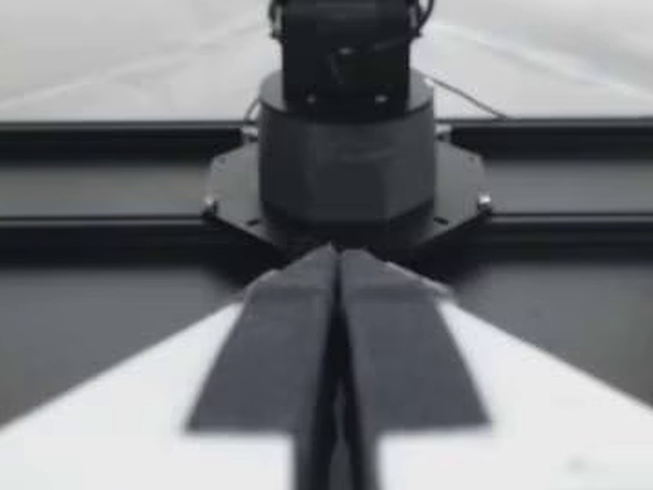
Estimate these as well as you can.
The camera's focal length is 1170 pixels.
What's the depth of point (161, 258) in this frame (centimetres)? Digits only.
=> 77.1
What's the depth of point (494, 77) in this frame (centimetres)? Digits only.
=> 98.6
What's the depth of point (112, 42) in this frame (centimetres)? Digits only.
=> 100.5
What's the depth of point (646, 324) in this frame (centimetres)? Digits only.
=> 68.7
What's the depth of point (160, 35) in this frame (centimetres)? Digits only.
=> 101.0
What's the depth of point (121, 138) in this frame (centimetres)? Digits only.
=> 92.7
